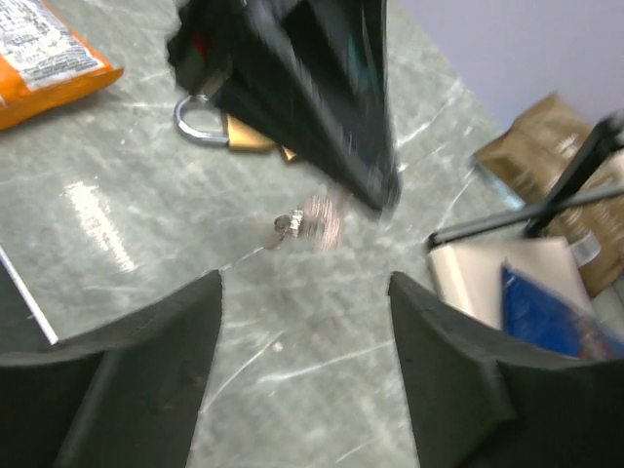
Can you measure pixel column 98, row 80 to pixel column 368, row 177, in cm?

About 31.3cm

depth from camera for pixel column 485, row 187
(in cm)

About 58.3cm

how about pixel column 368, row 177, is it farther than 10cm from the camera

Yes

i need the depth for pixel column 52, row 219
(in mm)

About 298mm

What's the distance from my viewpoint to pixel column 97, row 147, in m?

About 0.339m

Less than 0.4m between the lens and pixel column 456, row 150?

No

